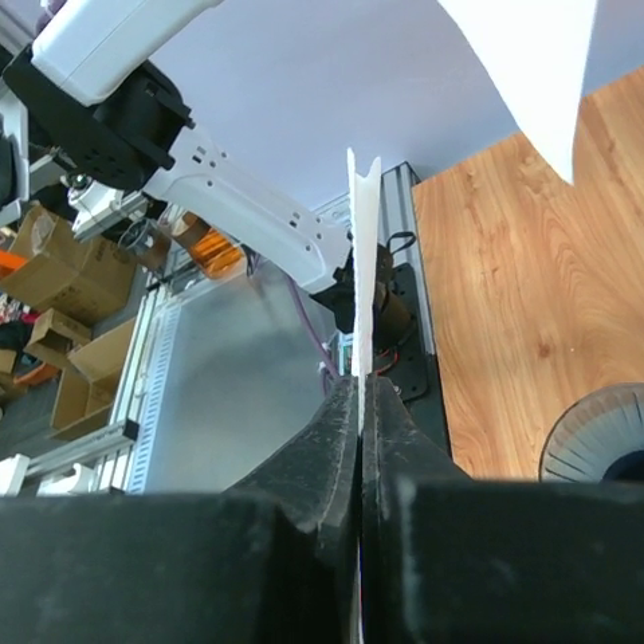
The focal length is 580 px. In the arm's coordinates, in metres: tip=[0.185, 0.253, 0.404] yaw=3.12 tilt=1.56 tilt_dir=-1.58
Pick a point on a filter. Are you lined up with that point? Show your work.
Filter: at (636, 435)
Spot straight below the gripper: (636, 639)
Error right in the picture ≈ 0.051 m
Error up in the picture ≈ 0.076 m
Picture right, in the arm's axes = (cos(yaw), sin(yaw)) = (cos(3.12), sin(3.12)) = (-1.000, 0.022)
Picture up, in the arm's axes = (-sin(yaw), cos(yaw)) = (-0.022, -1.000)
Move = error right * picture right + error up * picture up = 0.051 * (-1.000, 0.022) + 0.076 * (-0.022, -1.000) = (-0.053, -0.075) m
Target = tip + move = (0.185, 0.253) + (-0.053, -0.075) = (0.132, 0.178) m
Length of the move = sqrt((-0.053)^2 + (-0.075)^2) = 0.092 m
Lined up (within 0.02 m)? 0.092 >= 0.02, so no
